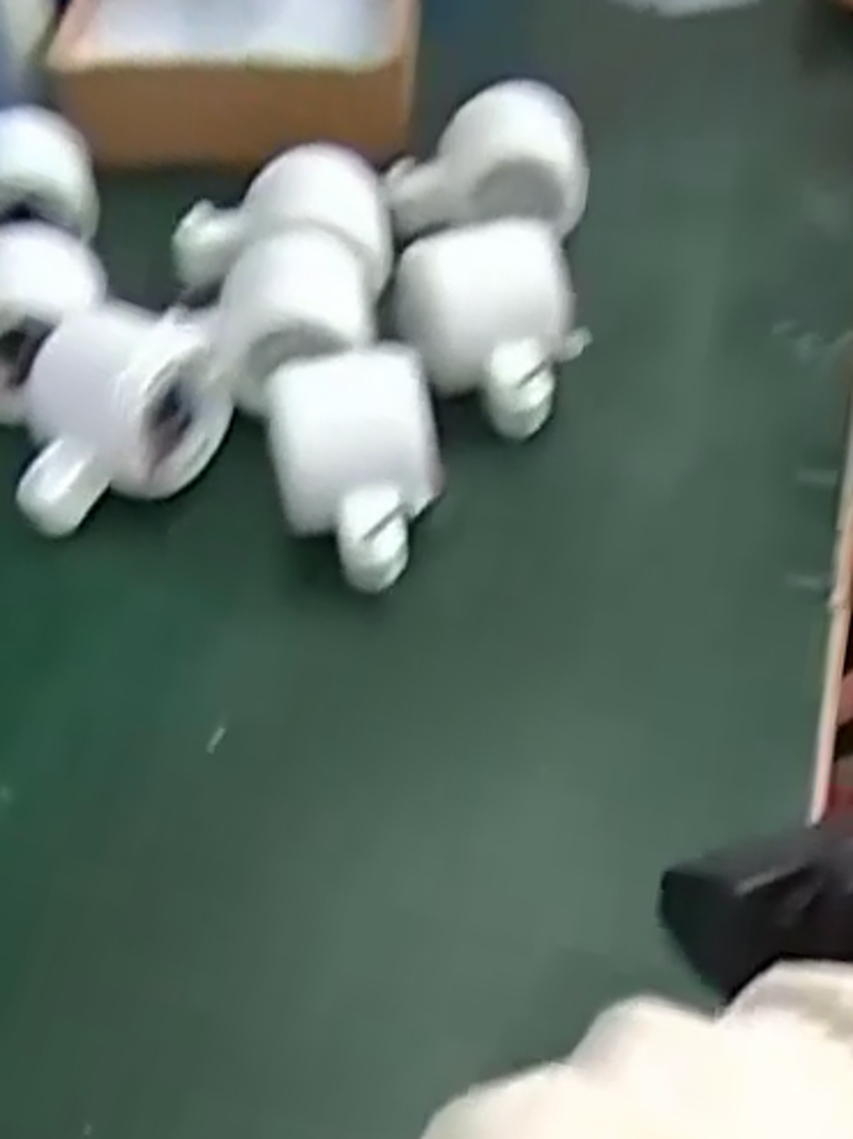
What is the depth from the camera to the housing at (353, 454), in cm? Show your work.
Opposite edges: (361, 346), (361, 593)
True span across the line of sight ~ 8.5 cm
Span in pixels = 593 - 346 = 247 px
Focal length ~ 1400 px
Distance = focal length * true span / span in pixels = 1400 * 8.5 / 247 = 48.2 cm
